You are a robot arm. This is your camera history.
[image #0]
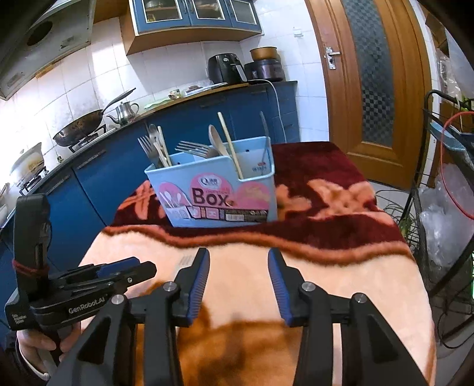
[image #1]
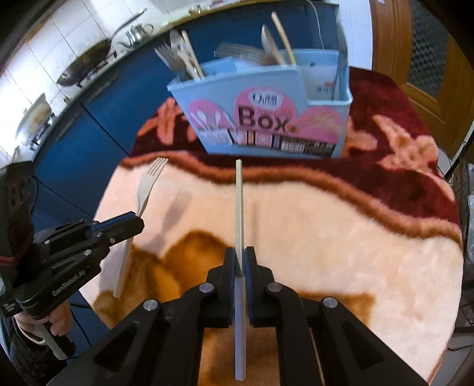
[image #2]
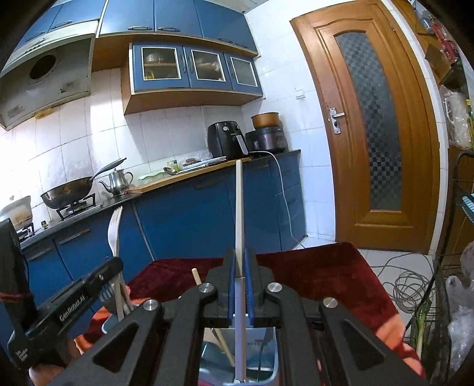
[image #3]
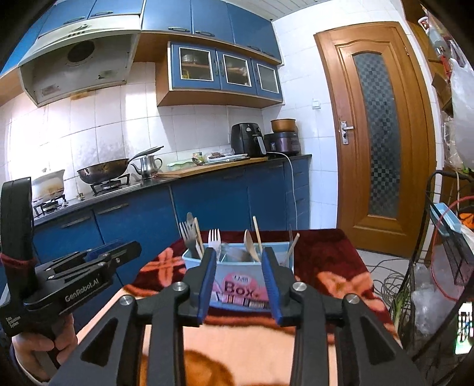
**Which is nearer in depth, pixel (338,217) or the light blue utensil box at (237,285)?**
light blue utensil box at (237,285)

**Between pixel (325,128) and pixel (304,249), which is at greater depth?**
pixel (325,128)

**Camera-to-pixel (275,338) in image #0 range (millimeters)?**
135

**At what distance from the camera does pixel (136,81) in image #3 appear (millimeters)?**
954

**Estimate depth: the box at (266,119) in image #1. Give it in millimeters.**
166

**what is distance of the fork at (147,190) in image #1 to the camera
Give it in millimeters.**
171

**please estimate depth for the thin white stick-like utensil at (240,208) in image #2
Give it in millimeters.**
140

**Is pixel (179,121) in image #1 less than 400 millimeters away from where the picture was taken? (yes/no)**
Yes

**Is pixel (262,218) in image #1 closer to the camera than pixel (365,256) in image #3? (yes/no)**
Yes

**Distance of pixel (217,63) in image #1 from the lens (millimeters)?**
172

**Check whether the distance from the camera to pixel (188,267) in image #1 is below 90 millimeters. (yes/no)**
No

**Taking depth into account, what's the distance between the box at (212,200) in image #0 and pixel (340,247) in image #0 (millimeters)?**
183

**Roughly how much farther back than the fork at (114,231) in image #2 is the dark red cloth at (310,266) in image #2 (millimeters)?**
153

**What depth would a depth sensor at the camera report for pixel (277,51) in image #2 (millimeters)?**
1091

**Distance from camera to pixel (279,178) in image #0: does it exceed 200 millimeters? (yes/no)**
Yes

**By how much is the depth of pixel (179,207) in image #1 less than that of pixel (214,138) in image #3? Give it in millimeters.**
1237

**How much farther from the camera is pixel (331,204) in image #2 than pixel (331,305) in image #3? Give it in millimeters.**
1255

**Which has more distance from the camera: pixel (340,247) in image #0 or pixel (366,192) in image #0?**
pixel (366,192) in image #0

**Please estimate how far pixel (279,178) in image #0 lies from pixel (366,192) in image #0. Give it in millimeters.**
173

